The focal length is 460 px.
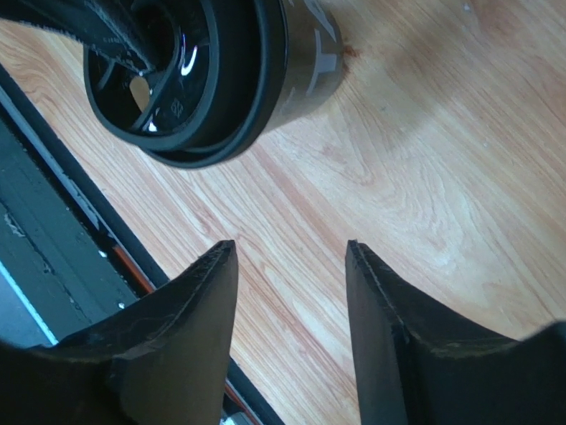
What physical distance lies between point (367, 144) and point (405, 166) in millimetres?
23

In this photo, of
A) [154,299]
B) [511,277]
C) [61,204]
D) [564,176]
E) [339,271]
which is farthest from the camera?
[61,204]

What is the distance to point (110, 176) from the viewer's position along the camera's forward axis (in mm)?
345

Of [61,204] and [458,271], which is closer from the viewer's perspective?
[458,271]

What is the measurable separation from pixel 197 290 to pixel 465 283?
0.178 metres

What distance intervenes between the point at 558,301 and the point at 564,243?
0.029 metres

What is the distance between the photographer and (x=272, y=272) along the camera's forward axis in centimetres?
29.5

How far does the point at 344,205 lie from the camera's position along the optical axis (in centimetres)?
26.0

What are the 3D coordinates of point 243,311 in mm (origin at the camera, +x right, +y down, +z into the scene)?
(-27, 67, 316)

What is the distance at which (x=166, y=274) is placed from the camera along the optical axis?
36.1 cm

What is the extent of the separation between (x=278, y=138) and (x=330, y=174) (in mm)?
38

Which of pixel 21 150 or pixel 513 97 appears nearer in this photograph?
pixel 513 97

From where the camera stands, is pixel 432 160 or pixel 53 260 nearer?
pixel 432 160

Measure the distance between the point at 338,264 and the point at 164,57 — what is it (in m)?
0.159

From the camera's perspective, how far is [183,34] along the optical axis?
15.0cm

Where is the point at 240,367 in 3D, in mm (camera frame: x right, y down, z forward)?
(-30, 111, 334)

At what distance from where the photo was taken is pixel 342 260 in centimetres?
27.0

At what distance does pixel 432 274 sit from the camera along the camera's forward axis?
0.245 m

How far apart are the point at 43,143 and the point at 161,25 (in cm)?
27.5

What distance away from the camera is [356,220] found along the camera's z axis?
0.846 feet

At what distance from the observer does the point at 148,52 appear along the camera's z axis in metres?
0.154

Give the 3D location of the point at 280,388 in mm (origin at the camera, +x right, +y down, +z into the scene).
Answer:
(-1, 120, 318)

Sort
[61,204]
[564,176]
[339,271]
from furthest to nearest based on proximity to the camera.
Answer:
[61,204]
[339,271]
[564,176]
